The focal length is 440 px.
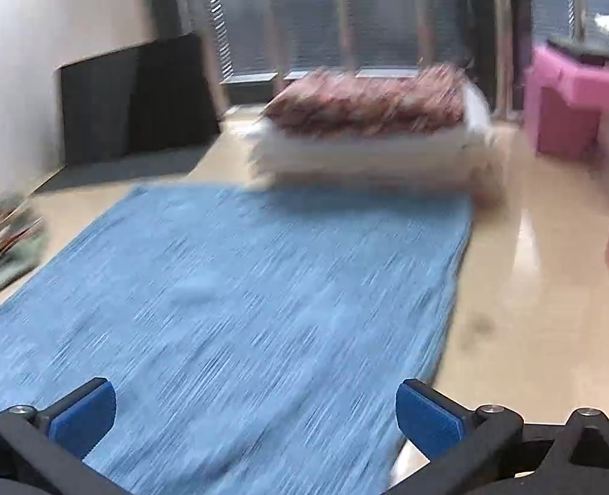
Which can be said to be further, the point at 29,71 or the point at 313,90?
the point at 29,71

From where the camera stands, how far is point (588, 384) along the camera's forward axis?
226 millimetres

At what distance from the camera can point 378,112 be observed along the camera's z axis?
41.7 cm

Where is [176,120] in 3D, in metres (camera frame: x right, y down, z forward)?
(-0.201, -0.207, 0.674)

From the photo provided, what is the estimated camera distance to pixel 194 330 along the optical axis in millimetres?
300

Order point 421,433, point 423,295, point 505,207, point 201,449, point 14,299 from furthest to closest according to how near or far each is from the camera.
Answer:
point 505,207
point 14,299
point 423,295
point 201,449
point 421,433

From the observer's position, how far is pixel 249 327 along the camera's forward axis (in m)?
0.298

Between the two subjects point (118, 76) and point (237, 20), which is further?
point (237, 20)

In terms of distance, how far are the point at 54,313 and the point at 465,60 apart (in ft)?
2.419

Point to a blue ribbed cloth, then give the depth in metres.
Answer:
(240, 315), 0.311 metres

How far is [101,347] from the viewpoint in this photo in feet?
0.953

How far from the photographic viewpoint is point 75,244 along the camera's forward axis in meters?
0.437

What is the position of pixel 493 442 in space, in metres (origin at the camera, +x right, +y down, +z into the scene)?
(0.037, 0.036, 0.074)

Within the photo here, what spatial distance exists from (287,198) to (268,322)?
19.5 cm

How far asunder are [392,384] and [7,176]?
0.723m

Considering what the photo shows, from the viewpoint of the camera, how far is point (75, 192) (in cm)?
59.4

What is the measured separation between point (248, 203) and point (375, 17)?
0.435 meters

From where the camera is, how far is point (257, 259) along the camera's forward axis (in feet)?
1.216
